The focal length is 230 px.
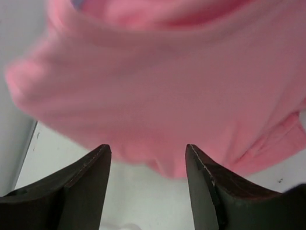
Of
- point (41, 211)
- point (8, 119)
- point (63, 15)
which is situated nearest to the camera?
point (41, 211)

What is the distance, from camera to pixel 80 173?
96mm

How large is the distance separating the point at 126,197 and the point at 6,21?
0.480 meters

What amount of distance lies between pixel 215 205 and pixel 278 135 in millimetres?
353

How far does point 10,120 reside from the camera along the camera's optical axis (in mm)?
607

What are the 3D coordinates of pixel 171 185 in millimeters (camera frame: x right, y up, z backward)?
(36, -142, -458)

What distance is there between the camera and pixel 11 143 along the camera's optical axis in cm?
62.7

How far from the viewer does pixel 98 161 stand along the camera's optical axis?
0.124 meters

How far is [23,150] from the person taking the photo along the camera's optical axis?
24.94 inches

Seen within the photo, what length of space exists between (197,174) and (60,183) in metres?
0.059

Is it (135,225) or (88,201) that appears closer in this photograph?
(88,201)

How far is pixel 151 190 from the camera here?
472 mm

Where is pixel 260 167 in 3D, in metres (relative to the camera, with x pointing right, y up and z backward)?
(0.185, -0.090, -0.389)

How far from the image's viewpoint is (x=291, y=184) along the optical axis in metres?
0.381

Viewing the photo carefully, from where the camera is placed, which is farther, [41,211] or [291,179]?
[291,179]

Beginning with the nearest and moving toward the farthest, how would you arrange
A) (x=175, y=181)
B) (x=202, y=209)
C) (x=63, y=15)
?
(x=202, y=209), (x=63, y=15), (x=175, y=181)

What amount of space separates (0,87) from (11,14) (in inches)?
6.79

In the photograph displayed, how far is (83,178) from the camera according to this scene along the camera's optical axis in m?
0.098

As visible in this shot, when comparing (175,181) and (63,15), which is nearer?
(63,15)

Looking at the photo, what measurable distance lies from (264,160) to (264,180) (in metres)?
0.041

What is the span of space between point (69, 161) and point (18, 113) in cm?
20.4

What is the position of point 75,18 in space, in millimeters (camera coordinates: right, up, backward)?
(-50, 62, -149)

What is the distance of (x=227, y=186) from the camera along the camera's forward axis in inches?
3.01
